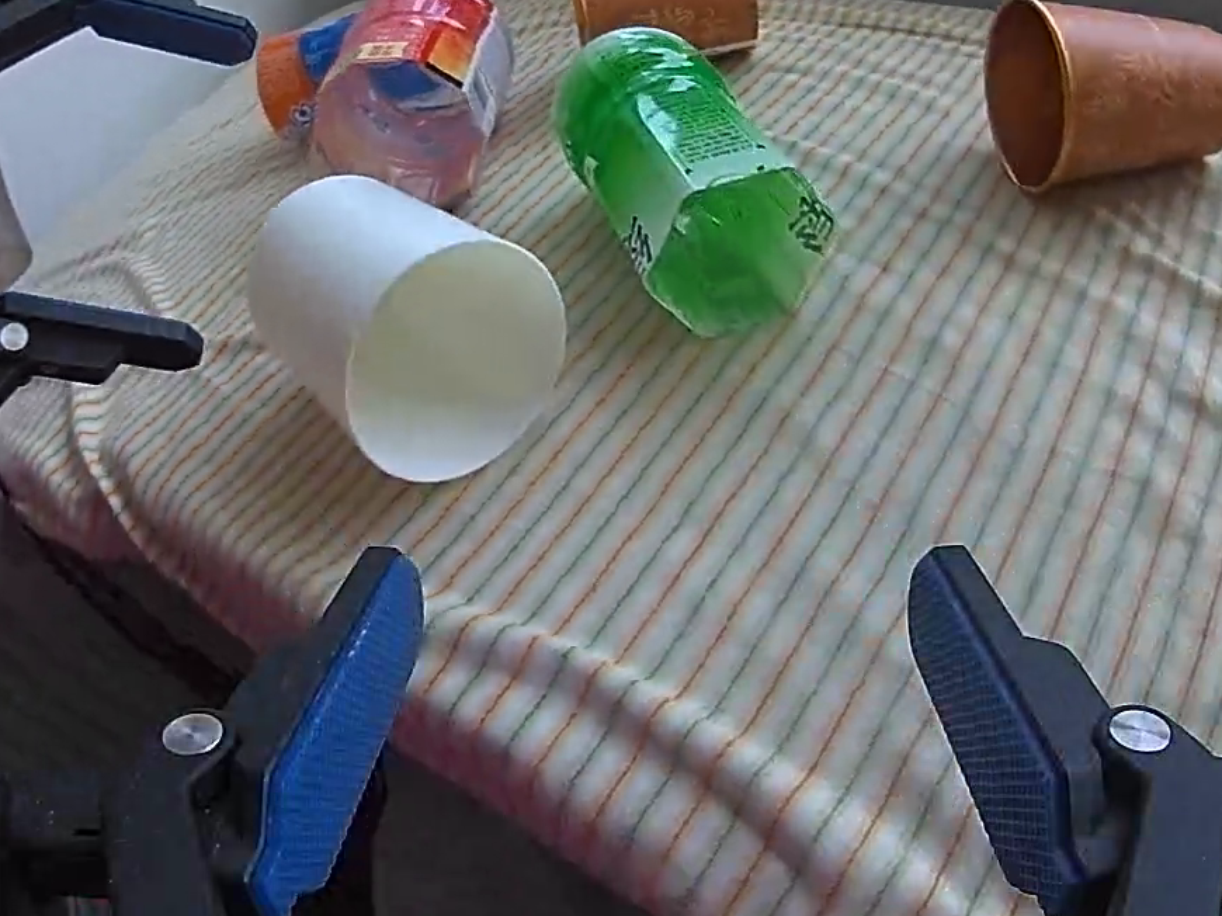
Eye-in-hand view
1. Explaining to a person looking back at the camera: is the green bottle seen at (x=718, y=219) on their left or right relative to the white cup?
Left
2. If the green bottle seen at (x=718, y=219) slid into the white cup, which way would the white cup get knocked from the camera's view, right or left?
Left
